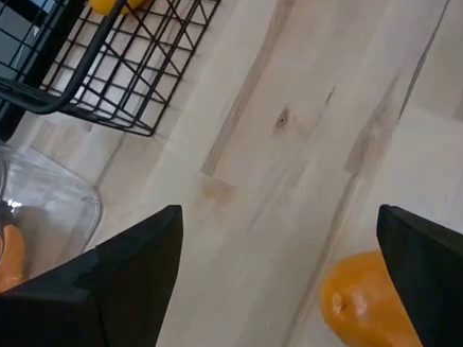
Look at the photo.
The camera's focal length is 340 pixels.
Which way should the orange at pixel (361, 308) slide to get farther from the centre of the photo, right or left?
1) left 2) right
2
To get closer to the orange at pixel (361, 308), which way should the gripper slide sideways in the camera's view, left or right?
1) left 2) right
2
